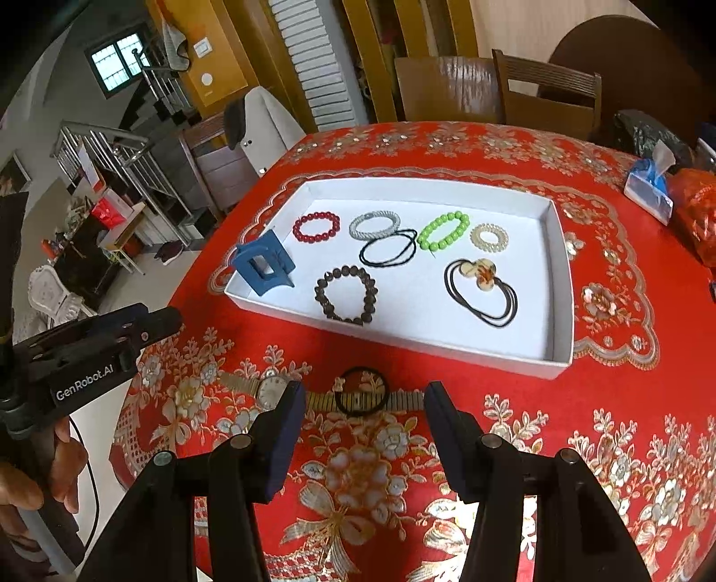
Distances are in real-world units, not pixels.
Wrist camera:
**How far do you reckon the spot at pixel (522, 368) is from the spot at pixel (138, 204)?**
2.758 meters

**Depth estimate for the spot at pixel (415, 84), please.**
0.695 meters

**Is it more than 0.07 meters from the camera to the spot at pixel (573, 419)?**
yep

